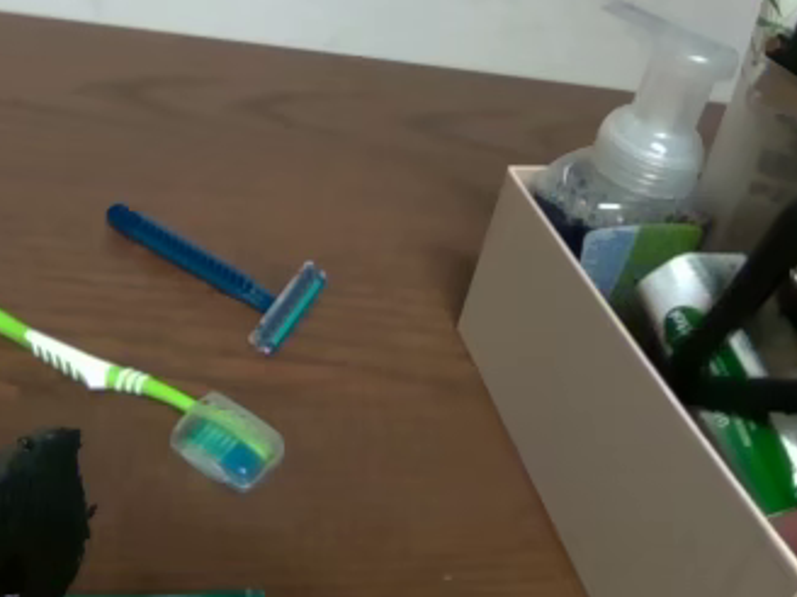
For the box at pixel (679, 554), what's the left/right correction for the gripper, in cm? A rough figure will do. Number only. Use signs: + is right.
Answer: +7
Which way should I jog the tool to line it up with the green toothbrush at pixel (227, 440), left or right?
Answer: left
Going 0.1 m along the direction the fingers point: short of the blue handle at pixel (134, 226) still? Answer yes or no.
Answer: Yes.
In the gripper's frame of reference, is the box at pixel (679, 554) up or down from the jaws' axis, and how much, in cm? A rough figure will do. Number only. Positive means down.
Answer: +12
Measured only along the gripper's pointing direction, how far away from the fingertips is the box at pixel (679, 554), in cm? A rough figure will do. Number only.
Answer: 8
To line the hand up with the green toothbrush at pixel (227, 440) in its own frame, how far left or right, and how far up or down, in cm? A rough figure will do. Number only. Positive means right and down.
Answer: -8, +14
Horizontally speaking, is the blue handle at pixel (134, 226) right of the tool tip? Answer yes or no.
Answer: No.
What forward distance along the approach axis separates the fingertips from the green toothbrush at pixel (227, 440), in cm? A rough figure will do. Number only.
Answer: 15
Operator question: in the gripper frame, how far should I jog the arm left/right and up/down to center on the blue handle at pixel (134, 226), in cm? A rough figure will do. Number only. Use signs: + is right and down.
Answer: -15, +11
